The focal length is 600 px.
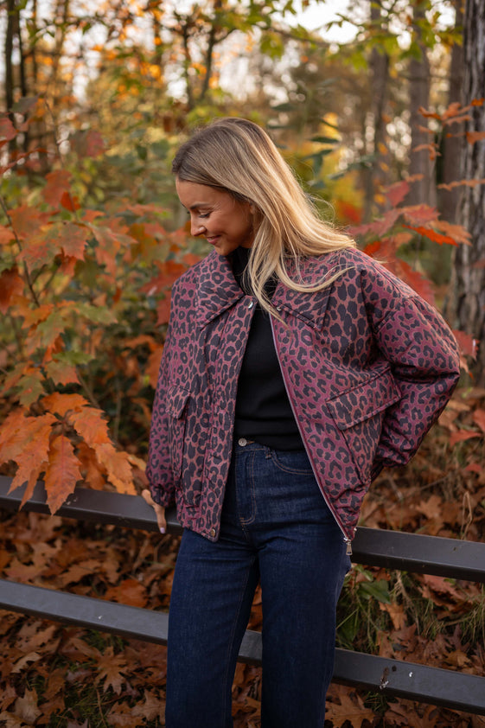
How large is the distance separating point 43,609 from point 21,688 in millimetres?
515

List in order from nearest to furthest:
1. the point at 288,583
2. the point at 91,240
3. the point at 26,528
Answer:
the point at 288,583
the point at 91,240
the point at 26,528

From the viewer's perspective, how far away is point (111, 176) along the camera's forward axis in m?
8.00

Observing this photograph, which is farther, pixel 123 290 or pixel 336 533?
pixel 123 290

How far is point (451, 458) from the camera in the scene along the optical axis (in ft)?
12.3

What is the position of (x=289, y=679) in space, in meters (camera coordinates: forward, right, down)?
(1.91, 0.15, 1.01)

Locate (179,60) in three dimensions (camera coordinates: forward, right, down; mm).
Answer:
(6168, -650, -3121)

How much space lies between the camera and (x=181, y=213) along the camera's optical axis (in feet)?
21.1

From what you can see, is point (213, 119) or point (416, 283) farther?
point (416, 283)

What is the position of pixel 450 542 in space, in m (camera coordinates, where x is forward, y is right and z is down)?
(2.21, 0.77, 0.66)

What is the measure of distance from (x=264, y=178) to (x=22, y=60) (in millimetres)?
4617

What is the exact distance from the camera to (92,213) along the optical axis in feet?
10.0

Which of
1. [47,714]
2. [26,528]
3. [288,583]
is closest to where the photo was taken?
[288,583]

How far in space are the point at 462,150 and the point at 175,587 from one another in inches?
132

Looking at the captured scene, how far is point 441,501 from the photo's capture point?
11.8 feet

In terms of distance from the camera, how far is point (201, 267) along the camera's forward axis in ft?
7.33

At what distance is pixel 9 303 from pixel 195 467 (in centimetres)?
160

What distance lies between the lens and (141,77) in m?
6.09

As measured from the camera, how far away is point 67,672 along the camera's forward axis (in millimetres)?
2996

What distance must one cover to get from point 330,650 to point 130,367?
2624mm

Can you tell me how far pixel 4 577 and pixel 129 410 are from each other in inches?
57.0

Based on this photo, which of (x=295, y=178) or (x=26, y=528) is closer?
(x=295, y=178)

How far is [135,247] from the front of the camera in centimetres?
379
